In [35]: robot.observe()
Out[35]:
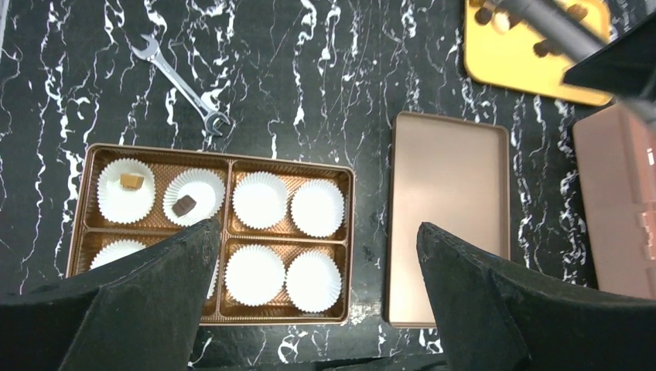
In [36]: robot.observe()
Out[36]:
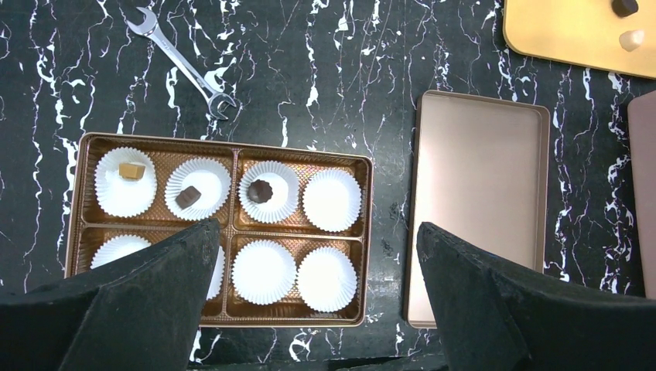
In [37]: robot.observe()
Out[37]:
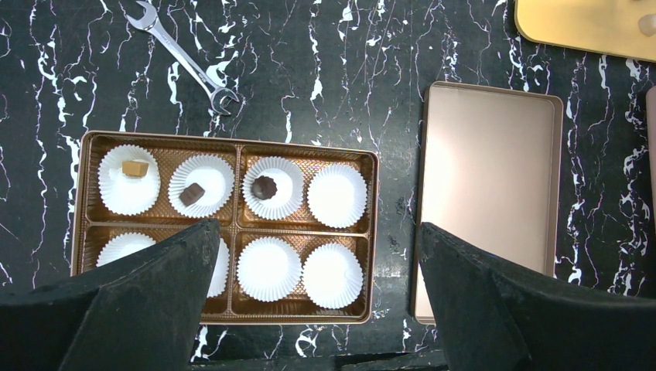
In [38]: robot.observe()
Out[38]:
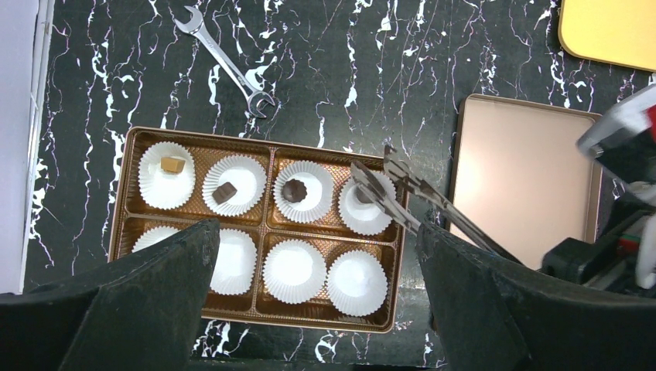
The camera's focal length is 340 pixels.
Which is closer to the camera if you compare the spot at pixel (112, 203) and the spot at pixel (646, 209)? The spot at pixel (646, 209)
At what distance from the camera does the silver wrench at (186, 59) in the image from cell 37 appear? 0.409 m
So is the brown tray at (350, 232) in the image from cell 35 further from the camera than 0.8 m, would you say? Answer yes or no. No
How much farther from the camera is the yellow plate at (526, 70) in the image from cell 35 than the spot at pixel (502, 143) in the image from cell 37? 0.125 m
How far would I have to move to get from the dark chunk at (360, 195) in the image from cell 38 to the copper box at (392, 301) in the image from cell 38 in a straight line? 0.130 m
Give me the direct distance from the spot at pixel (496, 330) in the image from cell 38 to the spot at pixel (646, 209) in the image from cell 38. 0.145 m
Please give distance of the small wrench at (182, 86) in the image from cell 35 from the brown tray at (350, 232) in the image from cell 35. 0.304 m
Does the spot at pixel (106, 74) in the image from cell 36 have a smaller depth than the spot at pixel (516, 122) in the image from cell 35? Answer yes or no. Yes
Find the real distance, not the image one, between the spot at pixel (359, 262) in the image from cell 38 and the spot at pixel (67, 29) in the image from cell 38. 0.466 m
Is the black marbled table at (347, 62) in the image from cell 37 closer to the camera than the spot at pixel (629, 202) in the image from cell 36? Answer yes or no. Yes
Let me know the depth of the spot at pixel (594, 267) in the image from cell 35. 0.571 m
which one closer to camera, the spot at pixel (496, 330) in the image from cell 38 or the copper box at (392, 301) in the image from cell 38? The spot at pixel (496, 330) in the image from cell 38
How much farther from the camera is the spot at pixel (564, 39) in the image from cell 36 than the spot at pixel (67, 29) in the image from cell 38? 0.090 m
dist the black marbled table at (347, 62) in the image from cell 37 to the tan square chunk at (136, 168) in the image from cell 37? 0.291 m
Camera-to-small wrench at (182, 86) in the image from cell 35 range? 0.460 m
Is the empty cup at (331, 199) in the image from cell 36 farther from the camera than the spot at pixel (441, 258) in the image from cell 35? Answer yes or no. Yes
